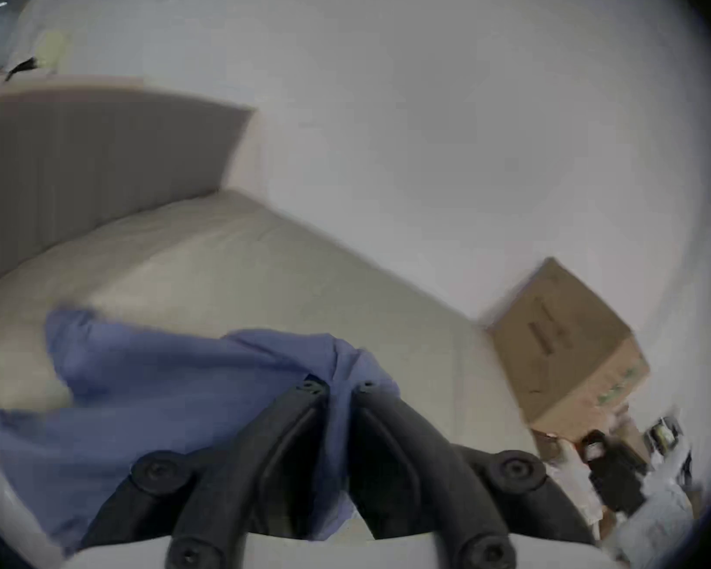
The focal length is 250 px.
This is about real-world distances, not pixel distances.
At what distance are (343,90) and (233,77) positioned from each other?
525 mm

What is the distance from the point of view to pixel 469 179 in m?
0.877

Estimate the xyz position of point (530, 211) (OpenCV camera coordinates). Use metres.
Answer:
(0.786, -0.307, 0.894)

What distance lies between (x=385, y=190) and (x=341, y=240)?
0.286 metres

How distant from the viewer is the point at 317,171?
0.932 meters

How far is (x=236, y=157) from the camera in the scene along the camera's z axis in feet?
3.026

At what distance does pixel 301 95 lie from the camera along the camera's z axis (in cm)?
79.0

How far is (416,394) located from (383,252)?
63.6cm

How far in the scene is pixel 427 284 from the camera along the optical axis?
110.7 cm

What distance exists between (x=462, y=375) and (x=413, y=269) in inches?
19.85

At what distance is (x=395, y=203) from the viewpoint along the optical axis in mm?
960

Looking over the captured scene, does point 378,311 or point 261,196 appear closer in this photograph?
point 378,311

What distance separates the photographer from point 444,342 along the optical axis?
2.923 ft

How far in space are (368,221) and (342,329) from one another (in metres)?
0.529

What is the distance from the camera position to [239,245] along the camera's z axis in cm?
71.4

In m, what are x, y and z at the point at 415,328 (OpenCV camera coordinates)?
(0.216, 0.158, 0.870)

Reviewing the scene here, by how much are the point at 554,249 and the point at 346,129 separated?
1.103 metres

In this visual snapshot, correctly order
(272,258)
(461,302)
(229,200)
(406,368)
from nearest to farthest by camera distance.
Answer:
(406,368) < (272,258) < (229,200) < (461,302)

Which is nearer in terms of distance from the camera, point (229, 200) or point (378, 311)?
point (378, 311)

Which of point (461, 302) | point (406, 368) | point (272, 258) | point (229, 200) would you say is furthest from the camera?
point (461, 302)

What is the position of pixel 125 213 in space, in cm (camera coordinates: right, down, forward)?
(-65.0, -19.4, 47.4)

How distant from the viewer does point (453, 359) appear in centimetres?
82.2
